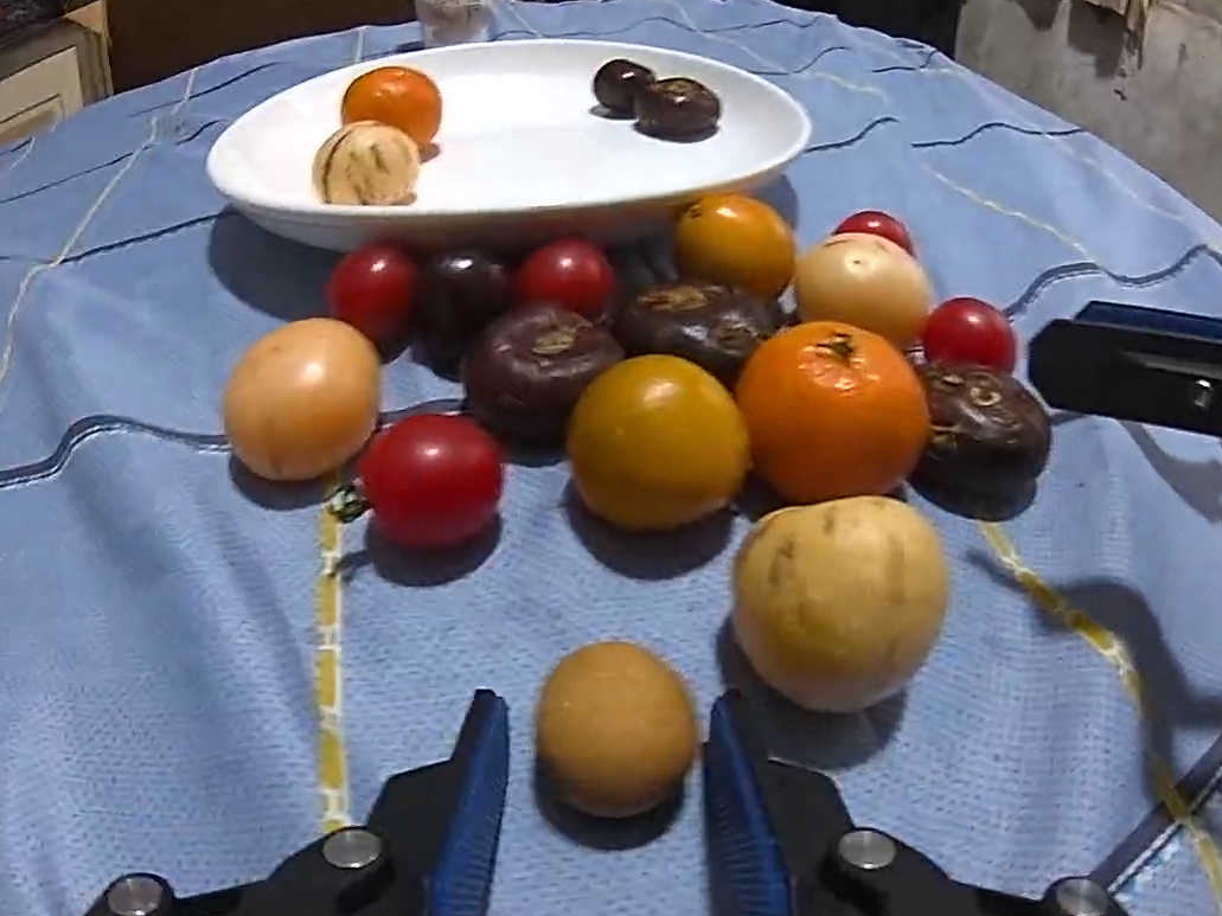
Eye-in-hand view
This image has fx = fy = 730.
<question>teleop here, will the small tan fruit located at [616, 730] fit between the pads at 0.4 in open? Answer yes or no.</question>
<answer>No</answer>
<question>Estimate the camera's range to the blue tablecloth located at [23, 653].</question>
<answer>The picture puts the blue tablecloth at a depth of 5.1 in.</answer>
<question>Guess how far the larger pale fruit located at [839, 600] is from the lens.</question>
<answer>The larger pale fruit located at [839, 600] has a depth from the camera of 4.3 in.</answer>
